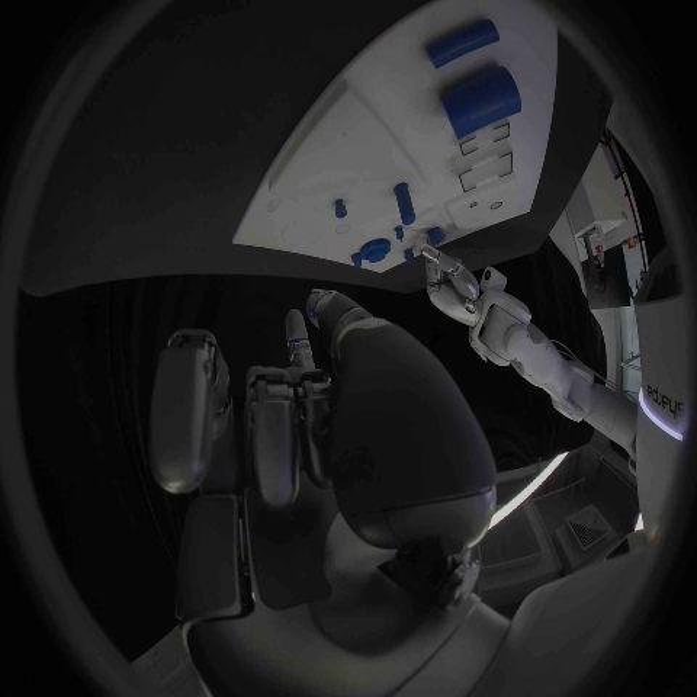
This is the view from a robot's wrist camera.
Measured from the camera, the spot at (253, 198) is 18.1 cm away.
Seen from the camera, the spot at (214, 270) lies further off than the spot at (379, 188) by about 9.5 cm.
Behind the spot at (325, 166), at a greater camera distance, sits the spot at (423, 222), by 14.3 cm.
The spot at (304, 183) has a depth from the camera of 16.4 cm.
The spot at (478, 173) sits 16.4 cm from the camera.
